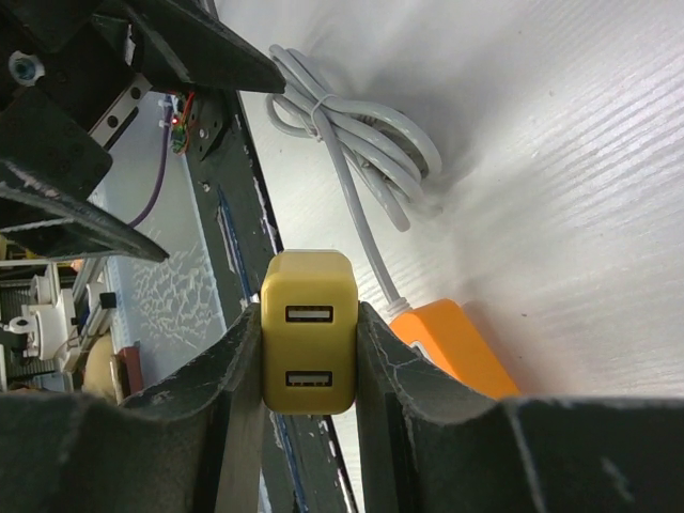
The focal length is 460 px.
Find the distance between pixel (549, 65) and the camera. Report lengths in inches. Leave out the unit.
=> 8.1
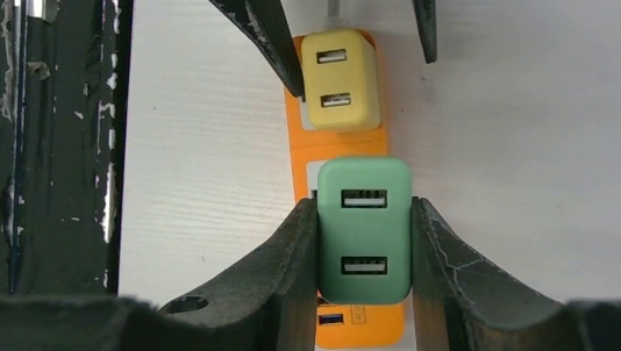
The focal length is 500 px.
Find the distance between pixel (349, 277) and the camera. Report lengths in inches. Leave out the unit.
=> 5.3
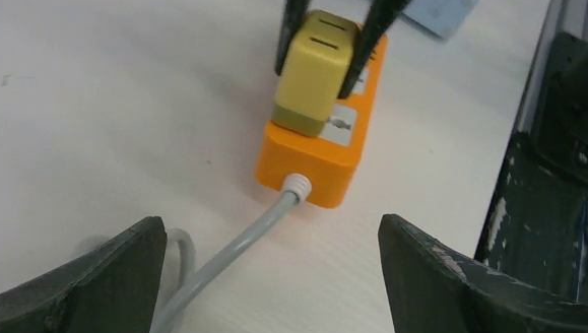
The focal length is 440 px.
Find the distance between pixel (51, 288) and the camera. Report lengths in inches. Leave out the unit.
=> 3.3
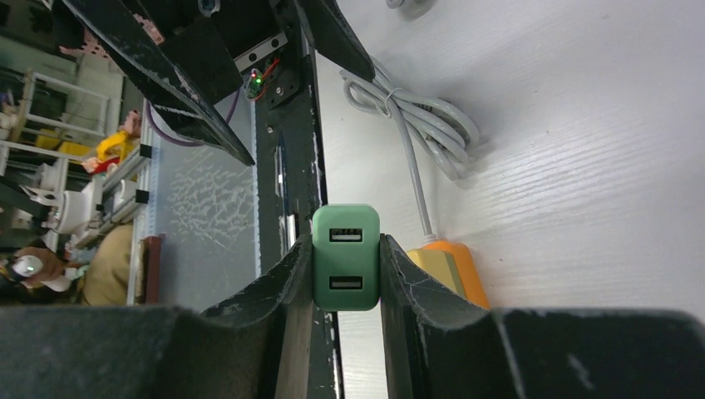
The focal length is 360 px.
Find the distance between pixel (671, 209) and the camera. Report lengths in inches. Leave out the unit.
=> 8.2
